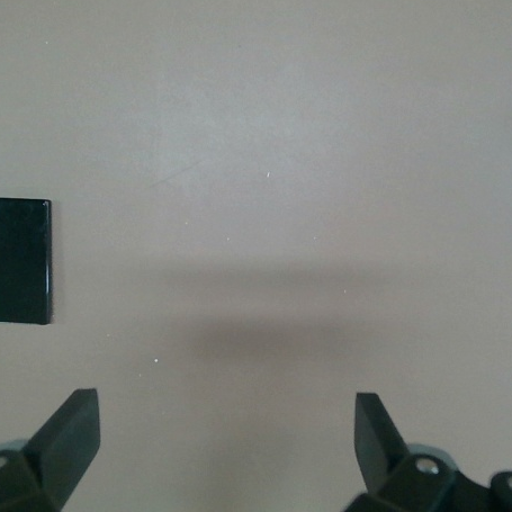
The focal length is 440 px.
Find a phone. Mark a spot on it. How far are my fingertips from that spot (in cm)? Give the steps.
Where the fingertips would meet: pixel (231, 402), depth ≈ 16.4 cm
Phone: pixel (21, 236), depth ≈ 53.3 cm
Ahead = object depth - fingertip depth = 53.3 - 16.4 = 36.9 cm
Right of the fingertips ≈ -28.3 cm
Down from the fingertips ≈ -6.8 cm
Straight-line distance = √(ahead² + right² + down²) = √(36.9² + (-28.3)² + (-6.8)²) = 47.0 cm
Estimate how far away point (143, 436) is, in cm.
57.3
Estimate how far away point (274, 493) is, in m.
0.586
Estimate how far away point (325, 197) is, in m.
0.544
